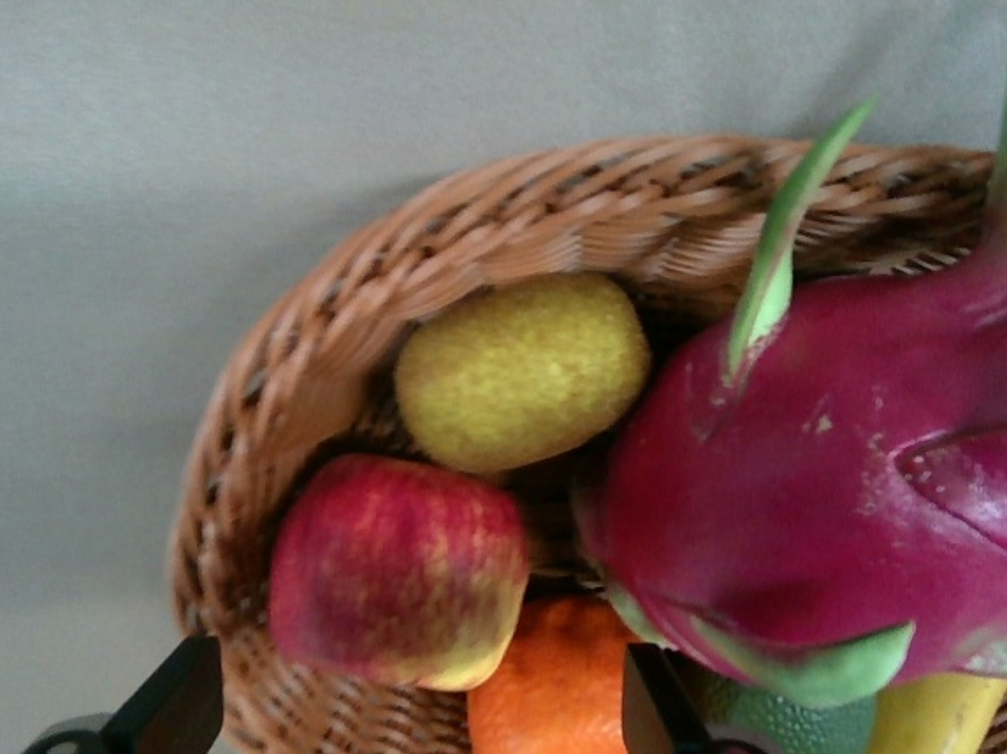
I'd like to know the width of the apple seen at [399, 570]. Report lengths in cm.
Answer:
6.7 centimeters
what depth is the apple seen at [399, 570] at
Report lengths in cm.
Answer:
16.6 centimeters
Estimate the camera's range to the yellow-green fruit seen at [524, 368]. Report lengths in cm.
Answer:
15.8 centimeters
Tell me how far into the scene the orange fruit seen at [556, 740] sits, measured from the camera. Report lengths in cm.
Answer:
19.5 centimeters
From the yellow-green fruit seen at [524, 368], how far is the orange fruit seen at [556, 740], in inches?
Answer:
4.4 inches
